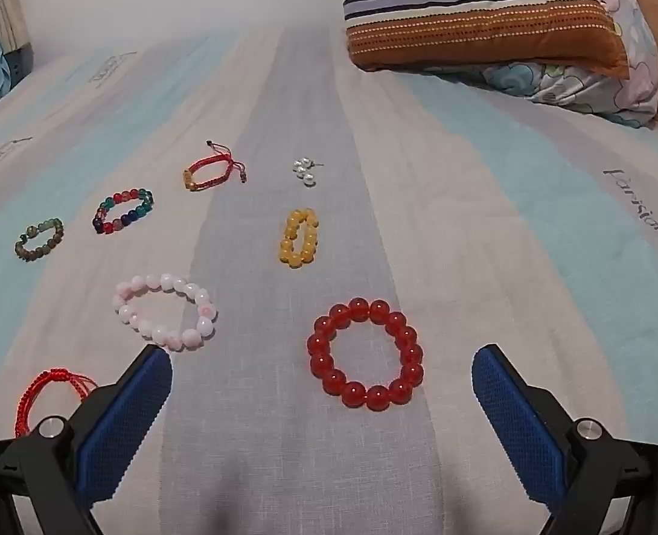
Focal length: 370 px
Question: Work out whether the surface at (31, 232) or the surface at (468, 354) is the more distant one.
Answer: surface at (31, 232)

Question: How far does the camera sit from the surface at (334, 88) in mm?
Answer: 644

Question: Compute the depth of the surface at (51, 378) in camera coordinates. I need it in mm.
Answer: 185

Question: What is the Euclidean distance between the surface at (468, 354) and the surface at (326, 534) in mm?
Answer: 134

